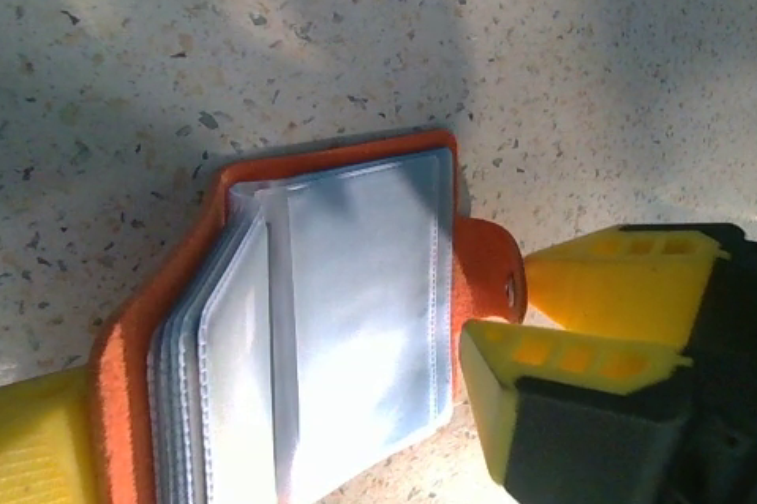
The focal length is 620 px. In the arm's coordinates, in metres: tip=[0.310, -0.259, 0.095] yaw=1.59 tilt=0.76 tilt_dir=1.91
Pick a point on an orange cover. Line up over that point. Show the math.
Orange cover: at (489, 283)
Where the gripper would land: (264, 266)
Gap right in the picture ≈ 0.076 m
Gap up in the picture ≈ -0.029 m
Picture right, in the arm's axes = (cos(yaw), sin(yaw)) = (cos(1.59), sin(1.59)) = (-0.019, 1.000)
Picture up, in the arm's axes = (-sin(yaw), cos(yaw)) = (-1.000, -0.019)
Move = gap right · picture right + gap up · picture up = 0.076 · (-0.019, 1.000) + (-0.029) · (-1.000, -0.019) = (0.028, 0.077) m
New position = tip + move = (0.310, -0.259) + (0.028, 0.077) = (0.338, -0.182) m
Length of the move = √(0.028² + 0.077²) = 0.082 m
Lined up already (within 0.02 m)? 0.082 ≥ 0.02, so no
